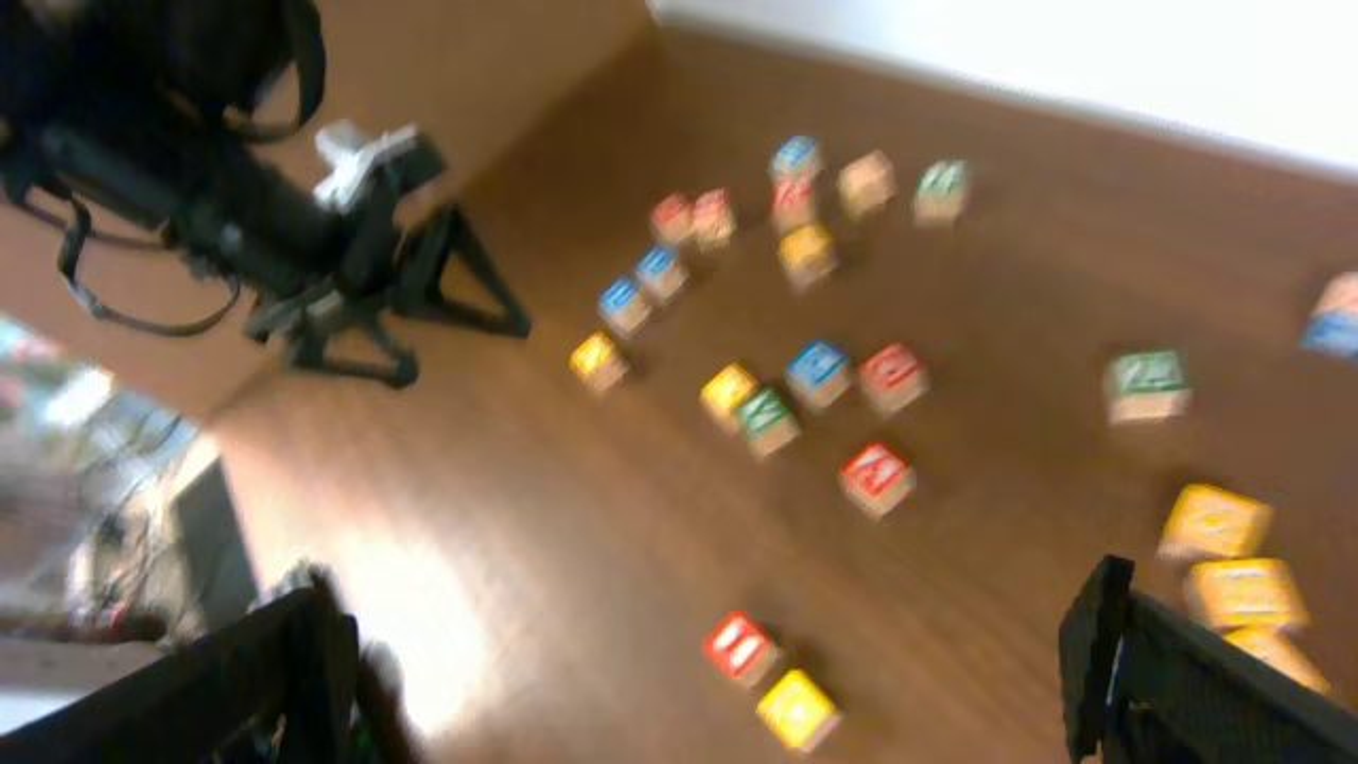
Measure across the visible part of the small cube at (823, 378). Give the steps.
Actual size ≈ 4.2 cm
Endpoints: (799, 354), (839, 395)
Size in pixels = √((839 − 799)² + (395 − 354)²) = 57 px
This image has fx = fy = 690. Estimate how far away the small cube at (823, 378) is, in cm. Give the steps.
Depth = focal length × actual size ÷ size in pixels = 690 × 4.2 ÷ 57 = 50.8 cm
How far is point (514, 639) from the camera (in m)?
0.509
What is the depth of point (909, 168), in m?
0.610
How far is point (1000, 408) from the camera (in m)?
0.458
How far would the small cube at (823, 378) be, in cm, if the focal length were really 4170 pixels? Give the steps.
Depth = focal length × actual size ÷ size in pixels = 4170 × 4.2 ÷ 57 = 307.3 cm
